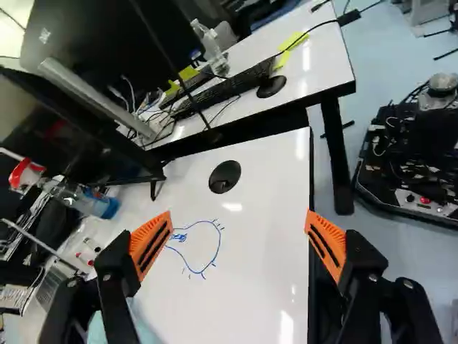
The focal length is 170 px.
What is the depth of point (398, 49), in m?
1.324
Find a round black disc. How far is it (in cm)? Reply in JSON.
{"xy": [224, 177], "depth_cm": 38.7}
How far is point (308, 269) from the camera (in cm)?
21.8
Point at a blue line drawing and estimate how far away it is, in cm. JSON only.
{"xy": [217, 247], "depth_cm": 30.7}
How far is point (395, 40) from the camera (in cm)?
138.8
